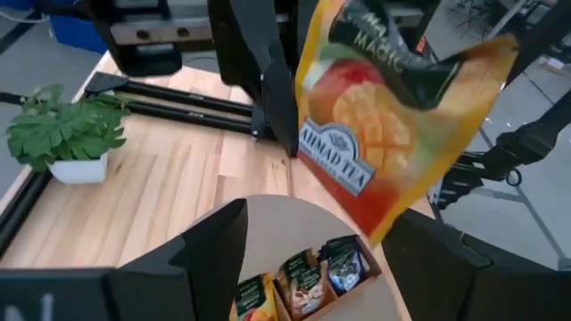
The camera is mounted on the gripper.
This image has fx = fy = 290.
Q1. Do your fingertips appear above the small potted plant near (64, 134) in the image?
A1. no

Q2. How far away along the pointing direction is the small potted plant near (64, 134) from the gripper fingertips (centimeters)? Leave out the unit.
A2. 24.7

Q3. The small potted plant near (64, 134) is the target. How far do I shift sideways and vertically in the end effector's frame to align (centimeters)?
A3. left by 28.8 and down by 3.2

